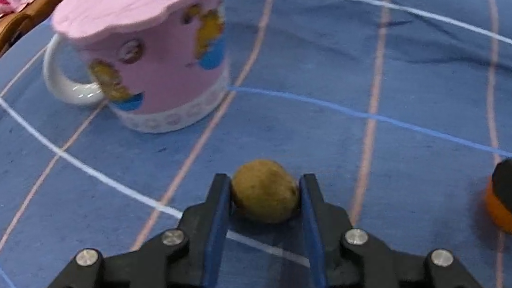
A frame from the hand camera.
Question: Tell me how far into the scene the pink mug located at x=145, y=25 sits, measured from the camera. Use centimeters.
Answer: The camera is 10.8 cm from the pink mug located at x=145, y=25.

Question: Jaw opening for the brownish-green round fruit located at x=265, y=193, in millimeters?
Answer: I'd estimate 26 mm.

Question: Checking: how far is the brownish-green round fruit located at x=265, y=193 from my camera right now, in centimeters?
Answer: I'd estimate 10.7 cm.

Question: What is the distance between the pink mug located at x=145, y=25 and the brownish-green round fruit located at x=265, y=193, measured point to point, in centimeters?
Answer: Just about 8.3 cm.

